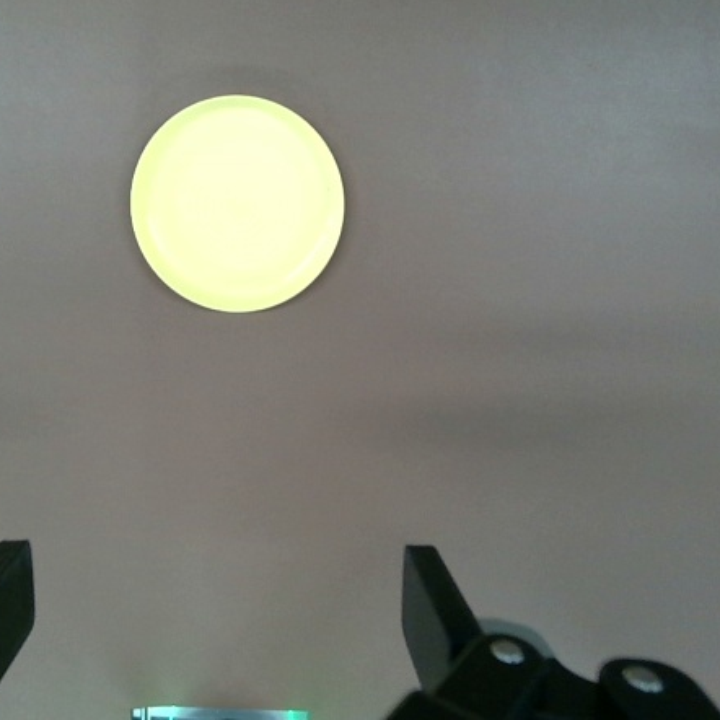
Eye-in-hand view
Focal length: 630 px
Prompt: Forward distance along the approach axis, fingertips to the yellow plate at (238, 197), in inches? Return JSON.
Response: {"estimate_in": 16}

